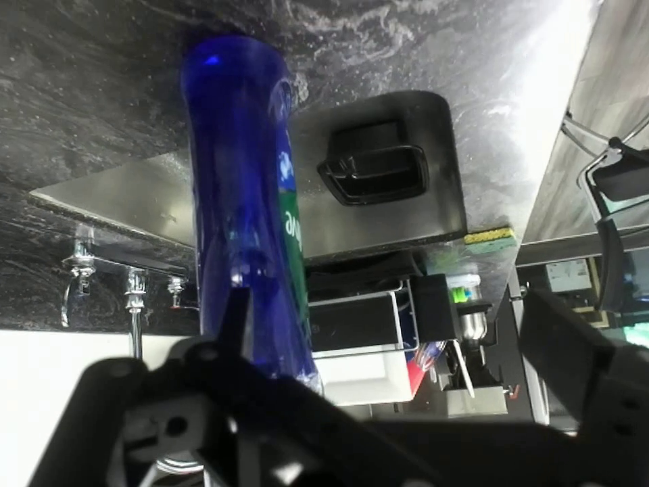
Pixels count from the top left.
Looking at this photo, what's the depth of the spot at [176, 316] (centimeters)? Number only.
84.9
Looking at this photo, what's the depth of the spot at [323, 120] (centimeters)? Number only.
67.4
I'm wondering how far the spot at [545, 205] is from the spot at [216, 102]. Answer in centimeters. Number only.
426.1
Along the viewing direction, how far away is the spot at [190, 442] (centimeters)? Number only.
11.6
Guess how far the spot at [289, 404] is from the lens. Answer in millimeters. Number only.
90
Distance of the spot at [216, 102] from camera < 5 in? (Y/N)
N
